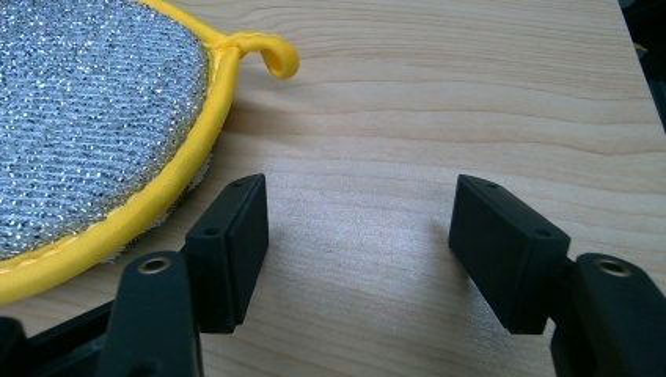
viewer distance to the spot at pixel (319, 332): 9.7 centimetres.
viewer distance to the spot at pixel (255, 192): 8.5 centimetres.
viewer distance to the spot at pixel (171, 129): 9.2 centimetres.
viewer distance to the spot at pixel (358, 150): 12.6 centimetres.
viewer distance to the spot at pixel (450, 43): 15.3 centimetres.
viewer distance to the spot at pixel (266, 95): 13.9 centimetres.
